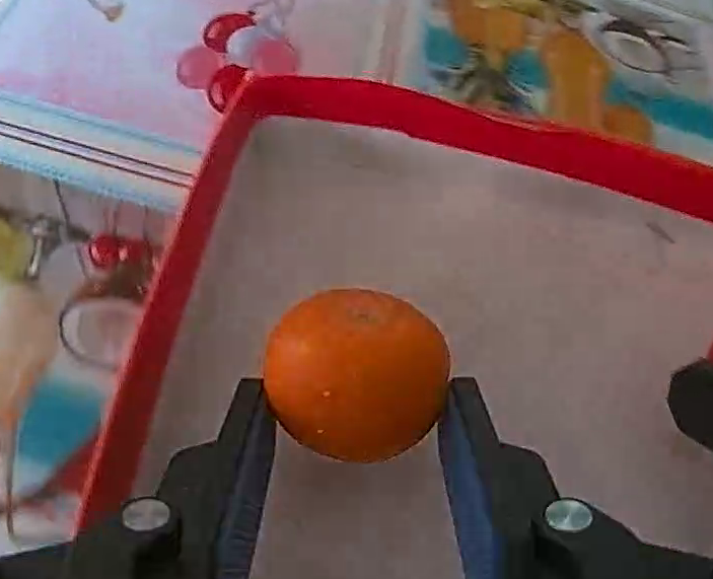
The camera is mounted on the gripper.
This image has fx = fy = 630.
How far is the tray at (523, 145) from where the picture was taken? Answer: 157 mm
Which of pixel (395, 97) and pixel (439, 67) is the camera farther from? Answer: Pixel (439, 67)
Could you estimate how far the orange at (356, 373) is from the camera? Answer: 106 mm
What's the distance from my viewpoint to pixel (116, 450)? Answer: 113 mm
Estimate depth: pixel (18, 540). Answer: 120 mm
